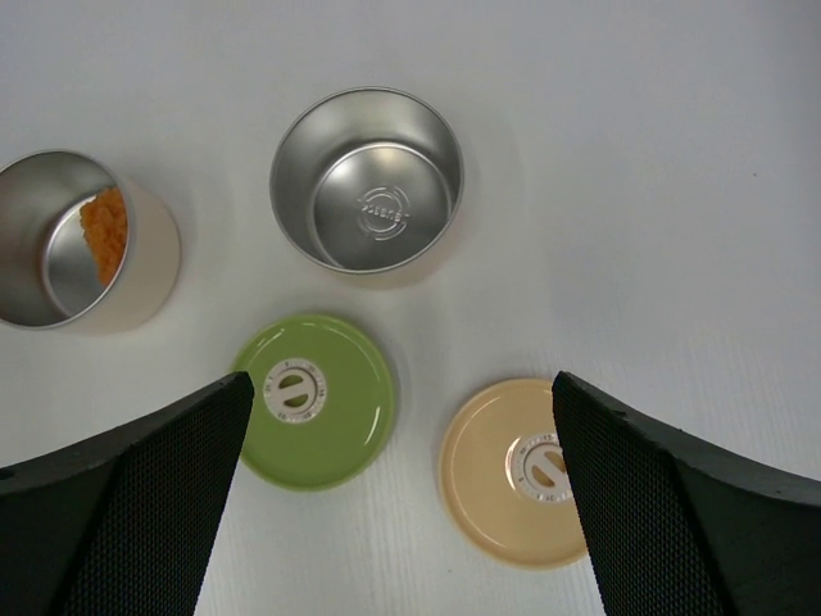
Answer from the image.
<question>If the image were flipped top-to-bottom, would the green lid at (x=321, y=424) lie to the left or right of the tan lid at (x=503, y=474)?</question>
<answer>left</answer>
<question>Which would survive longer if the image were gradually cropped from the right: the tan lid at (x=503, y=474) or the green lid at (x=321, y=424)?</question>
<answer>the green lid</answer>
